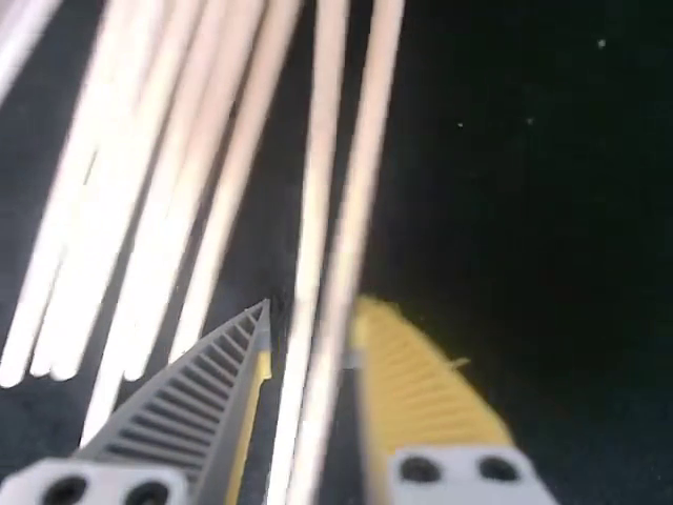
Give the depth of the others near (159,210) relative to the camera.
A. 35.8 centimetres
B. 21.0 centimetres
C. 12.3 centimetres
C

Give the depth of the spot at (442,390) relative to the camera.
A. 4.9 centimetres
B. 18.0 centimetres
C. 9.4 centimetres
C

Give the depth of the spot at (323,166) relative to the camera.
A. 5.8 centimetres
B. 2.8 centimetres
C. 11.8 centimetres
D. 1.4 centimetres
C

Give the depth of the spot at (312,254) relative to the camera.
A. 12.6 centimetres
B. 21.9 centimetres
A

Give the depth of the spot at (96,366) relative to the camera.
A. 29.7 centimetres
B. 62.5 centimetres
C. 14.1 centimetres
C

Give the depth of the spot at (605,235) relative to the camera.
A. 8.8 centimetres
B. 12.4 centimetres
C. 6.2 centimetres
B

